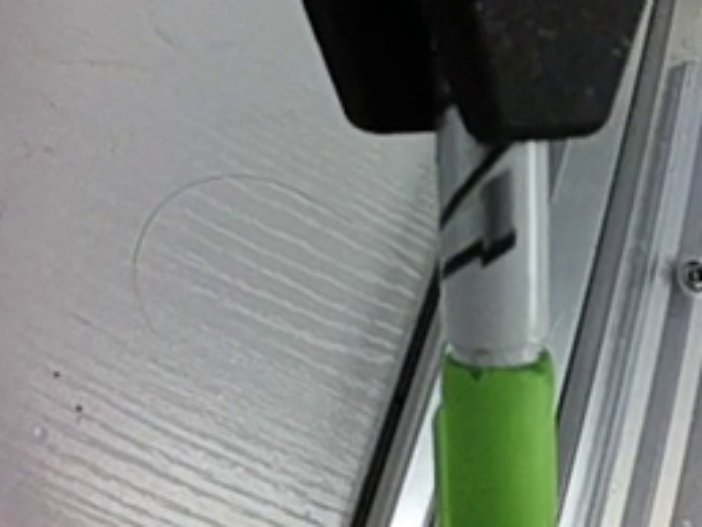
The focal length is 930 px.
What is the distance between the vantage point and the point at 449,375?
0.279 ft

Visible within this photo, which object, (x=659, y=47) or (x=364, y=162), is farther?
(x=659, y=47)

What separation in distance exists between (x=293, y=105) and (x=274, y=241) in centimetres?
3.9

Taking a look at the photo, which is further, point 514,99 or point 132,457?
point 132,457

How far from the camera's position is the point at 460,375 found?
8.4cm

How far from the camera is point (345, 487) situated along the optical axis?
231 mm

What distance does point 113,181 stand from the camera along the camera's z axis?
223 millimetres

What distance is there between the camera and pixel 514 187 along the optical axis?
0.079 m

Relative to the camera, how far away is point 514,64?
0.231 ft

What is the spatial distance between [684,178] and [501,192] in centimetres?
23.6

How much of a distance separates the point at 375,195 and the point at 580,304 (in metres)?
0.068

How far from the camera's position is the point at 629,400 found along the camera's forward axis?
261 millimetres

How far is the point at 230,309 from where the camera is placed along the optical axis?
0.753ft

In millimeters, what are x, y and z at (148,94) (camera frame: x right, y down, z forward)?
(-52, -42, 232)

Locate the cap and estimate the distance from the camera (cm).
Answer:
(498, 501), 8.4 cm

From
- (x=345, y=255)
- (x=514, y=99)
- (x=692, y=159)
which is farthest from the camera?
(x=692, y=159)

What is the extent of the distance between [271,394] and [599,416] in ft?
0.312

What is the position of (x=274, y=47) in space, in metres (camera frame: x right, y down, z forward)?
(-0.022, -0.059, 0.251)
